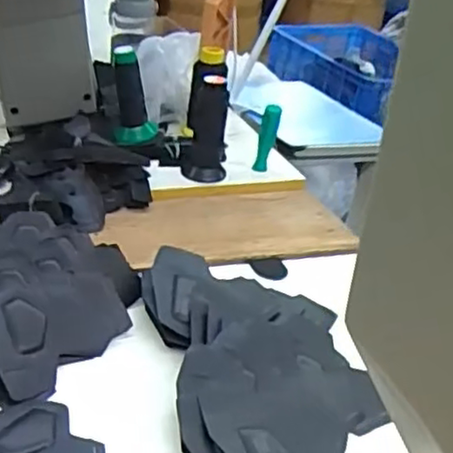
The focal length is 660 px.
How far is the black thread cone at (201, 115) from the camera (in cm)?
89.0
